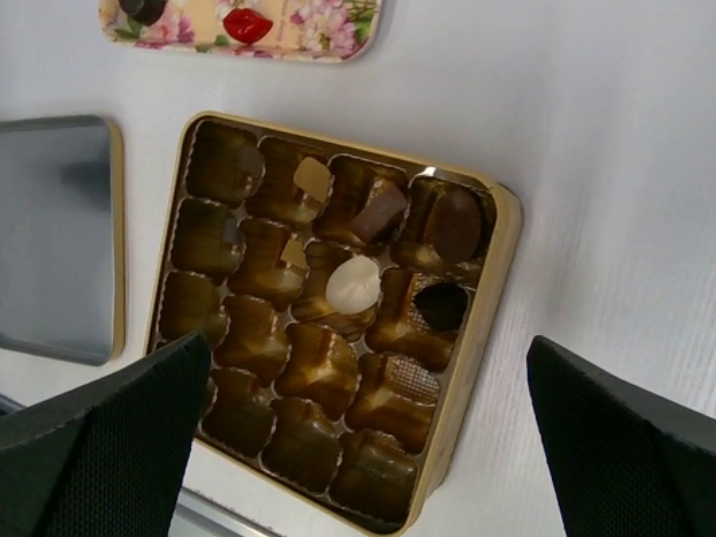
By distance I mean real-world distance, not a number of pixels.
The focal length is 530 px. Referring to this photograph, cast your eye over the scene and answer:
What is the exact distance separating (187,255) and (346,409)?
0.130 meters

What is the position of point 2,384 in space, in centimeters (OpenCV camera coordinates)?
(-31.5, 10.3, 47.1)

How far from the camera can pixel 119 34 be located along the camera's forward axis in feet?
1.209

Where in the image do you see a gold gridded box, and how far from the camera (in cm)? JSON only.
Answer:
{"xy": [502, 242], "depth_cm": 22.7}

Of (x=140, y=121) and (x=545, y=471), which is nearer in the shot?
(x=545, y=471)

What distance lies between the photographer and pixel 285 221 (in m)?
0.283

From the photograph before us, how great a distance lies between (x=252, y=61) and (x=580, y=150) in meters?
0.205

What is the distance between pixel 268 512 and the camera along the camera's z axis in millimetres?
351

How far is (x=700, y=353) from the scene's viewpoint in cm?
23.6

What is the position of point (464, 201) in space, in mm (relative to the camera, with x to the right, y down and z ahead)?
(52, -33, 257)

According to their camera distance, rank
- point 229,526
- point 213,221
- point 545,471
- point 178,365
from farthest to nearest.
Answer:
point 229,526 > point 213,221 > point 545,471 > point 178,365

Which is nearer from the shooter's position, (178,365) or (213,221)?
(178,365)

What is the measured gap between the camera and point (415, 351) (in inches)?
10.09

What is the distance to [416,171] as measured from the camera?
0.236m

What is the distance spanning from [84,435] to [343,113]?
254 millimetres

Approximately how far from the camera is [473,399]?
284 millimetres

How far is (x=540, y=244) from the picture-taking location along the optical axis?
265 millimetres

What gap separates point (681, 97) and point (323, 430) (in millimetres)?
243
